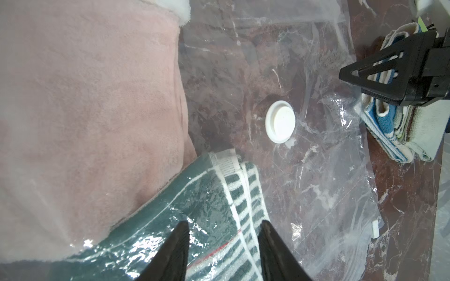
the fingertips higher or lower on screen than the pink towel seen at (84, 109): Lower.
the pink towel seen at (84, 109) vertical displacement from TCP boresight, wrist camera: Up 57 mm.
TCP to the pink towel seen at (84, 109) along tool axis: 39 mm.
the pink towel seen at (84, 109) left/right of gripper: Left.
